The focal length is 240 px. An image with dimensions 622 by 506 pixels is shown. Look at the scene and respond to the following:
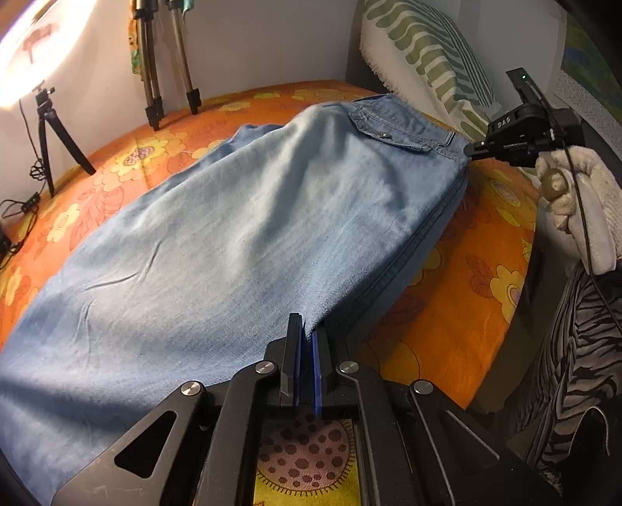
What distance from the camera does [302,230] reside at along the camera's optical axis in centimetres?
17.4

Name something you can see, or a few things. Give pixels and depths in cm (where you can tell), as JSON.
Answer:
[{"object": "orange flowered bed", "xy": [482, 249], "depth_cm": 18.2}, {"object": "metal button", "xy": [383, 135], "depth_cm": 25.6}, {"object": "small ring-light tripod", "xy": [44, 102]}]

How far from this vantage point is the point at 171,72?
0.32 m

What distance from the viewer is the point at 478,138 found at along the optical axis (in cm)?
40.6

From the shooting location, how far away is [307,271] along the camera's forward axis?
0.15 metres

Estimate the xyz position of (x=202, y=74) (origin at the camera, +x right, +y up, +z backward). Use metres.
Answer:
(-0.224, 0.391, -0.367)

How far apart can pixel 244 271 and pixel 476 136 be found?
0.59 m

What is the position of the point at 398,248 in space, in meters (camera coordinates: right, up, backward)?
(0.062, 0.006, -0.154)

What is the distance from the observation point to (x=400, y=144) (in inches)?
9.81

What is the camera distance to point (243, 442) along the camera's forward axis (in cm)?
4.5

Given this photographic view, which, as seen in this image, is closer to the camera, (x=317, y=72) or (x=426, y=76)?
(x=426, y=76)

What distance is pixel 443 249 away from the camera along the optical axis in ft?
0.59

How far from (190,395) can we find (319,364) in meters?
0.05

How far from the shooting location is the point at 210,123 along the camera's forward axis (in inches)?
12.65

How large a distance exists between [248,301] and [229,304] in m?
0.01

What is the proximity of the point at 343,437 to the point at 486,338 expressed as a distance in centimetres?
12.3

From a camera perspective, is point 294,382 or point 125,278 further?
point 125,278

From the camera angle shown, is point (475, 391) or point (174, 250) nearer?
point (475, 391)
